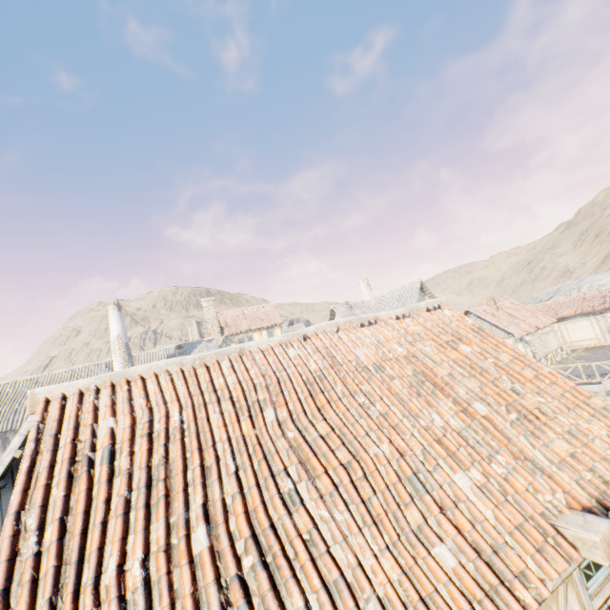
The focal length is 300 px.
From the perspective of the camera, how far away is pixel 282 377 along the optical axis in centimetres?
481

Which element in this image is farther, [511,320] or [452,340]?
[511,320]

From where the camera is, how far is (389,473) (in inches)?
142

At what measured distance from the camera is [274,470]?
3551mm

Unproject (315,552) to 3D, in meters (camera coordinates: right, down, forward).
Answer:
(0.10, 2.36, 2.91)

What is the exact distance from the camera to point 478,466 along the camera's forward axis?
12.5ft

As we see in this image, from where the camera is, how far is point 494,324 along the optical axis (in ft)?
78.2

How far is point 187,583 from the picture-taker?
260 cm

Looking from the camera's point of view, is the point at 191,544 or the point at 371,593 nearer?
the point at 371,593

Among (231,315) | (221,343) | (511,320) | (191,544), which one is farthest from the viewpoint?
(231,315)

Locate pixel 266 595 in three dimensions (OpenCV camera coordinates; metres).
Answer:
(-0.33, 2.48, 2.60)

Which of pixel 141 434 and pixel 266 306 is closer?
pixel 141 434

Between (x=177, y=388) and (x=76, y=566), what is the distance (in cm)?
211

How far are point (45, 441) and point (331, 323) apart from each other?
4519mm

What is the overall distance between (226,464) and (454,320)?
17.8 feet

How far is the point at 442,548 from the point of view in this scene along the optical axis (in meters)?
2.97

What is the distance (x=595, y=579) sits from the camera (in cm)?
317

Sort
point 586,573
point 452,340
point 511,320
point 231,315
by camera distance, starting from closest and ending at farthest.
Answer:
1. point 586,573
2. point 452,340
3. point 511,320
4. point 231,315

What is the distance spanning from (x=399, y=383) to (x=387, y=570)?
8.24 feet

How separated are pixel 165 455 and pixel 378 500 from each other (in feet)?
8.11

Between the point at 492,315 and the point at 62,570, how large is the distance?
27.4 metres

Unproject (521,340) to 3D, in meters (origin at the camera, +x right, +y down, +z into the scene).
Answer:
(16.02, 2.64, 22.53)

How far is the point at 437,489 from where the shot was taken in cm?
350
